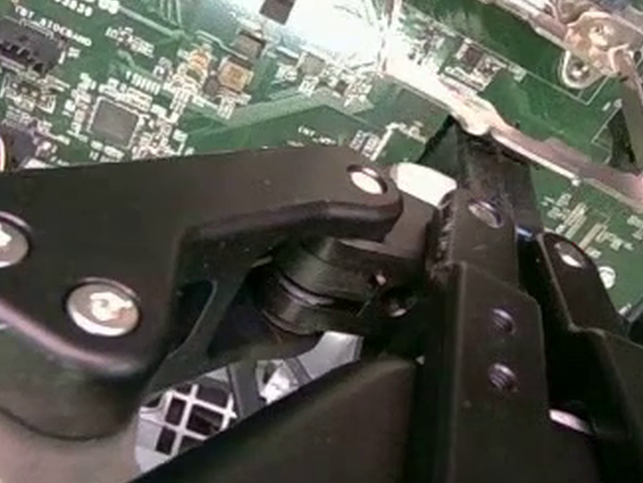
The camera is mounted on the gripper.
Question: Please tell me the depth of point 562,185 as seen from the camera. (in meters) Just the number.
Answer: 0.214

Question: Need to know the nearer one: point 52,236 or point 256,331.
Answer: point 52,236

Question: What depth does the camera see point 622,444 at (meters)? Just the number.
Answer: 0.083

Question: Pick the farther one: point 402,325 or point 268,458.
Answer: point 402,325

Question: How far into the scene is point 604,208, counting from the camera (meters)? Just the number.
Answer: 0.217

